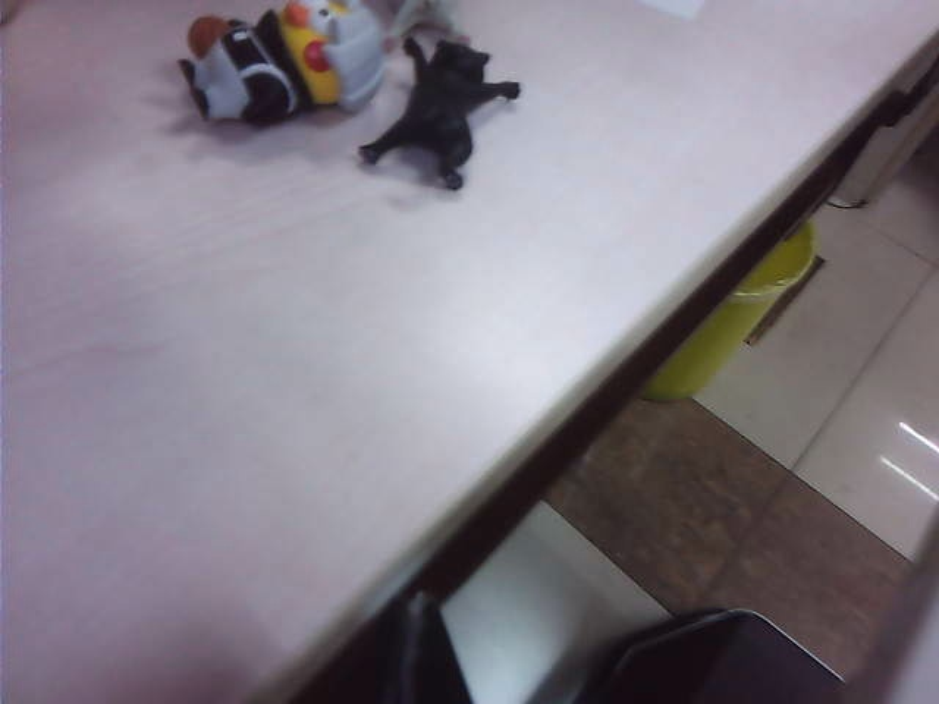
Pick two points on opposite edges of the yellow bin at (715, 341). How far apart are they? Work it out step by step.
True span ≈ 32.2 cm
Opposite edges: (661, 399), (813, 236)
Span in the image = √((813 - 661)² + (399 - 236)²) = 223 px
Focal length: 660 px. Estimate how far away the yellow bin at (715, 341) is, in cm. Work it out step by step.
Depth = focal length × true span / span in the image = 660 × 32.2 / 223 = 95.3 cm
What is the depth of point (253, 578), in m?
0.142
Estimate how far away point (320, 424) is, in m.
0.163
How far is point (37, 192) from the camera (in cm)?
19.6
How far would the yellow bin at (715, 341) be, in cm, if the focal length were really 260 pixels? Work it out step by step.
Depth = focal length × true span / span in the image = 260 × 32.2 / 223 = 37.5 cm
